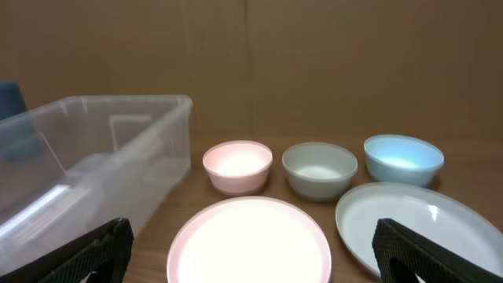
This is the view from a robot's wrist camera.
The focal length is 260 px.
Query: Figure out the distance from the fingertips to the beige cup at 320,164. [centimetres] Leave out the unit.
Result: 40.2
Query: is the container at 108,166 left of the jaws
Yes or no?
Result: Yes
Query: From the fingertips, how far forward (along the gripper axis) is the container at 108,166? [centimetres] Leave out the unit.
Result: 15.7
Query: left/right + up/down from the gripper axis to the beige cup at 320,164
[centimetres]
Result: right: 13.0; down: 16.7
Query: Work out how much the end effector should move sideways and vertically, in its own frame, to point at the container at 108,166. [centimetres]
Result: left: 14.8; down: 6.3
